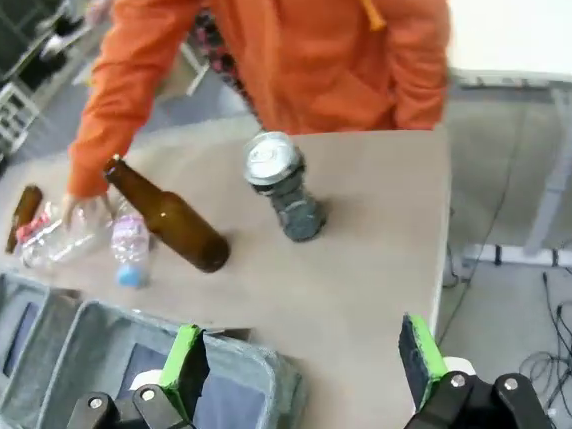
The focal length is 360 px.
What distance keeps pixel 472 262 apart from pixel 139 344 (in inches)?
45.61

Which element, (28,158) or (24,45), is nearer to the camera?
(28,158)

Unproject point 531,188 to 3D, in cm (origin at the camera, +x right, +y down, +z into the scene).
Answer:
(99.1, -11.6, 123.6)

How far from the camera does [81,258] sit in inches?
23.53

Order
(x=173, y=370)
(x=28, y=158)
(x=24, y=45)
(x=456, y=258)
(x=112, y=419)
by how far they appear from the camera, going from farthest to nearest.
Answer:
1. (x=24, y=45)
2. (x=28, y=158)
3. (x=456, y=258)
4. (x=173, y=370)
5. (x=112, y=419)

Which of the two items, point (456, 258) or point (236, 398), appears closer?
point (236, 398)

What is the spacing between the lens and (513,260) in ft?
3.67

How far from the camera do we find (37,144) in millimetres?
3508

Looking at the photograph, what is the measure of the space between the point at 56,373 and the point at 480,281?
49.55 inches

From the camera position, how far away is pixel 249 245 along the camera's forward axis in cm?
46.0

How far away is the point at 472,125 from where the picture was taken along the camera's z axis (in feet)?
4.94

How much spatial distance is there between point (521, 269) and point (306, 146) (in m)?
1.04

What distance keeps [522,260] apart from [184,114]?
2249mm

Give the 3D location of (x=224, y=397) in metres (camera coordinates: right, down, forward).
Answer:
(-0.067, 0.195, 0.350)

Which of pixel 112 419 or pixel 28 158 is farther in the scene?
pixel 28 158

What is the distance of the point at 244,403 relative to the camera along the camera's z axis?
1.113 ft

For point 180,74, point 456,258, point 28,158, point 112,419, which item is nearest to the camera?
point 112,419

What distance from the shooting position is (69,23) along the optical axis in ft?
6.66

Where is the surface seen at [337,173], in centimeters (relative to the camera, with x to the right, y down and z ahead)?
(6.7, -5.4, 47.0)

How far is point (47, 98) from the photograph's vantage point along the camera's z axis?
14.584 feet

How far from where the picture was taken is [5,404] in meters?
0.33

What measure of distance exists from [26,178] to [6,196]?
3132 mm

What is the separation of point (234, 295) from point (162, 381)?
33.3cm
